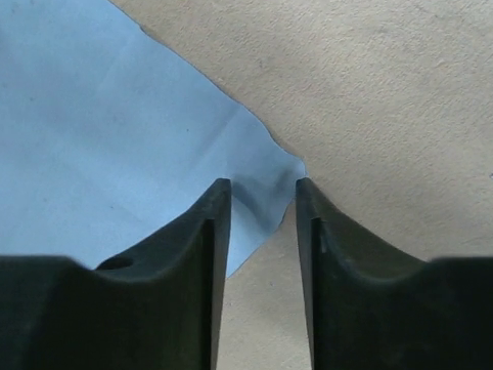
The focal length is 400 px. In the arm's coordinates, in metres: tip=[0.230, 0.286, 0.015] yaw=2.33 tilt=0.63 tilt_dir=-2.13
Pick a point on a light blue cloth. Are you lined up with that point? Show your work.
Light blue cloth: pixel (83, 135)
Going straight down, the gripper lands at: (266, 181)
Offset right in the image ≈ -0.075 m
Offset up in the image ≈ 0.015 m
Image right, in the arm's axes = (cos(yaw), sin(yaw)) = (cos(2.33), sin(2.33)) = (-0.688, 0.725)
Image up, in the arm's axes = (-sin(yaw), cos(yaw)) = (-0.725, -0.688)
Move = offset right × image right + offset up × image up = -0.075 × (-0.688, 0.725) + 0.015 × (-0.725, -0.688) = (0.041, -0.065) m
New position = tip + move = (0.230, 0.286) + (0.041, -0.065) = (0.271, 0.221) m
Distance to move = √(0.041² + (-0.065)²) = 0.077 m
Lined up (within 0.02 m)? 0.077 ≥ 0.02, so no
